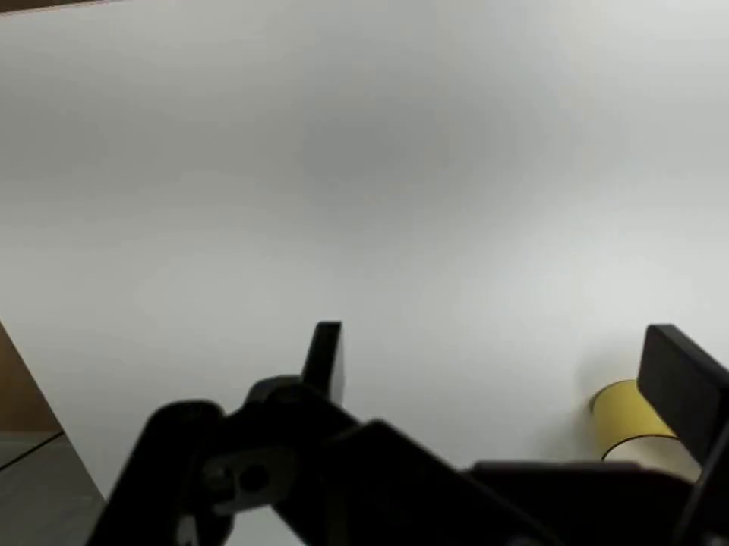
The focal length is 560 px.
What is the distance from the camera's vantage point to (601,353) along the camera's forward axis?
22.32 inches

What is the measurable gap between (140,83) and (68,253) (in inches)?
8.83

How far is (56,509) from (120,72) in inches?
73.49

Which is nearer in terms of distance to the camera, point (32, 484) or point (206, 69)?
point (206, 69)

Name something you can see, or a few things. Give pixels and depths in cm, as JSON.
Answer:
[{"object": "table", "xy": [206, 250], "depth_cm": 58.5}]

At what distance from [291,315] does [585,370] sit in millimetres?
321

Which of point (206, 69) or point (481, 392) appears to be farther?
point (481, 392)

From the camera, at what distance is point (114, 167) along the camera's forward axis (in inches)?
21.66

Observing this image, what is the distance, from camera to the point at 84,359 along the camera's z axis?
707 mm

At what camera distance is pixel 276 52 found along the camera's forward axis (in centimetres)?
46.4

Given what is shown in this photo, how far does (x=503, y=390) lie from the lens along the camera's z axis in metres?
0.616

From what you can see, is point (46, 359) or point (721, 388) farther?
point (46, 359)

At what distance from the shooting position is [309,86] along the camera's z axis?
1.555 feet

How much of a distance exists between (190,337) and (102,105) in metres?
0.267

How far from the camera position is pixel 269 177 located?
0.526m

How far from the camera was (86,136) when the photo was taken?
53.8 centimetres

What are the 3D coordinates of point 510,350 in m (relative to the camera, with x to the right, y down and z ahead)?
(0.156, 0.083, 0.586)

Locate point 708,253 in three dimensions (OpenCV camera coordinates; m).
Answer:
(0.310, -0.017, 0.488)
